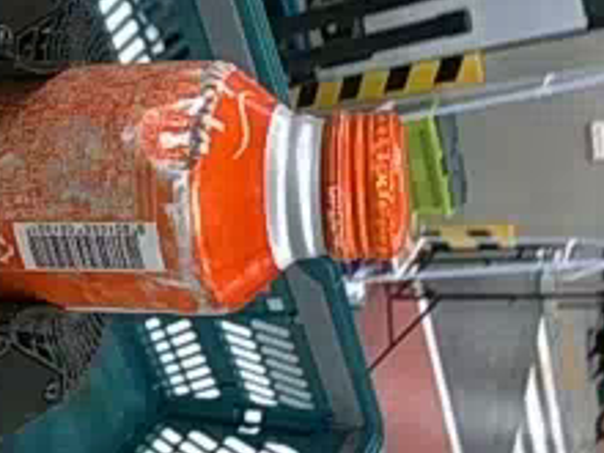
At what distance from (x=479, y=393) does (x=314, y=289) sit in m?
3.995

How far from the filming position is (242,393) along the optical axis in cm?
55.1

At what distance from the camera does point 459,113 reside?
2085 millimetres

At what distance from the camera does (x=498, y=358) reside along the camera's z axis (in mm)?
4544

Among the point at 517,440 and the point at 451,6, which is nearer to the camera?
the point at 451,6

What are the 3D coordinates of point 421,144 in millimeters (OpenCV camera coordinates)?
(375, -260, 1846)

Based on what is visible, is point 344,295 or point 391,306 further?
point 391,306

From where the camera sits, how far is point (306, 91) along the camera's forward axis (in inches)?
91.06

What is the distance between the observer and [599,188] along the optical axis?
196.1 cm

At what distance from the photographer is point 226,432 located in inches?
21.81

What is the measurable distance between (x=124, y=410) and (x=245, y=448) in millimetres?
132

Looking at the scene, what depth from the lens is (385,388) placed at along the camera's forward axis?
3.100 metres

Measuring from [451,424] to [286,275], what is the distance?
11.572 ft

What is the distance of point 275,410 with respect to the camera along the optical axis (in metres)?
0.540

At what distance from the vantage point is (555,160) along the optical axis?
1992 millimetres

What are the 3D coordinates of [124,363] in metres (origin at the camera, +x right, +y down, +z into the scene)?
(-0.169, 0.131, 0.583)

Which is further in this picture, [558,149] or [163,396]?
[558,149]

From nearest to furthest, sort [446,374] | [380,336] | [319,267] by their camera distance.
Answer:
[319,267] < [380,336] < [446,374]

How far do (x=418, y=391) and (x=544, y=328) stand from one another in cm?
298.6

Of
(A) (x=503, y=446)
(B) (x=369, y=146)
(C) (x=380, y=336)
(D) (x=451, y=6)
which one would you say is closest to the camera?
(B) (x=369, y=146)

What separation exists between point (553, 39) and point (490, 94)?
0.855 feet

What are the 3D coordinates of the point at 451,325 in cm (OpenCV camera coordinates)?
(94.6, 62.1, 377.0)

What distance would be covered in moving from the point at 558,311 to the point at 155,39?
6.235 m
